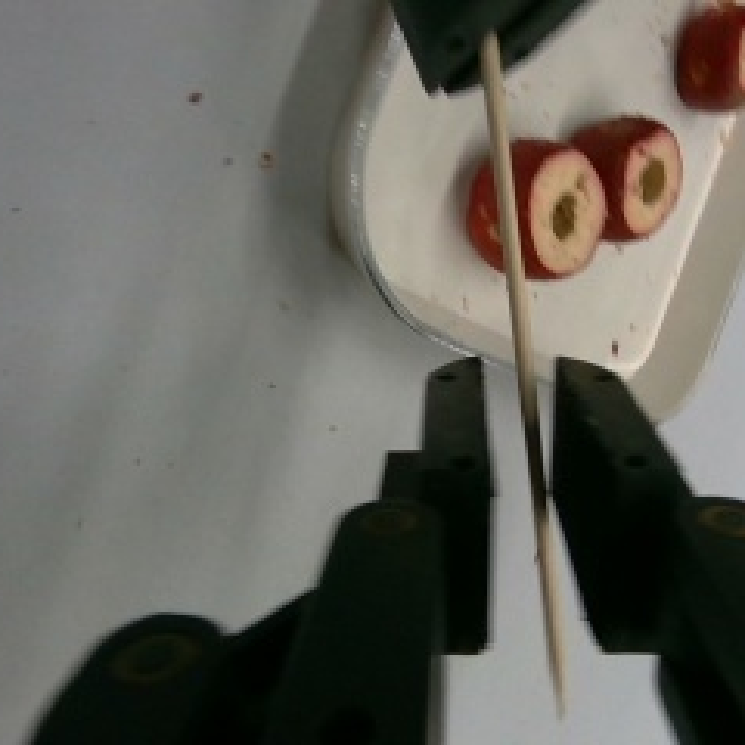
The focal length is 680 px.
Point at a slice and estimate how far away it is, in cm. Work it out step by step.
Pixel: (628, 147)
Endpoints: (617, 118), (654, 230)
Size in pixels = √((654 − 617)² + (230 − 118)²) = 118 px
True size ≈ 2.8 cm
Depth = focal length × true size ÷ size in pixels = 680 × 2.8 ÷ 118 = 16.1 cm
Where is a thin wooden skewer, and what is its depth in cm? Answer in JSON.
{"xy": [492, 69], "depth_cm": 9.0}
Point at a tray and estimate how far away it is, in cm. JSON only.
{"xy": [628, 318], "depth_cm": 20.8}
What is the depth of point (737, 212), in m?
0.219
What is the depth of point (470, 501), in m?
0.075
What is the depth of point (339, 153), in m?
0.119
